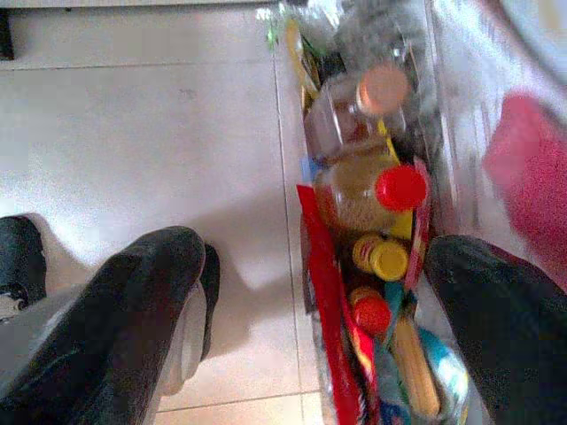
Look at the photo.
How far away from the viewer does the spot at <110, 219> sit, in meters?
0.619 meters

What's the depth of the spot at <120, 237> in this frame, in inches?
24.5 inches

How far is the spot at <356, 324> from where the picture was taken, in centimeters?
32.5 centimeters

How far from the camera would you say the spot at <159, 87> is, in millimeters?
626 millimeters

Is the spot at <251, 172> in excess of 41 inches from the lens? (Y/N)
N

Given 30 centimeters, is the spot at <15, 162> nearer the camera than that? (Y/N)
N

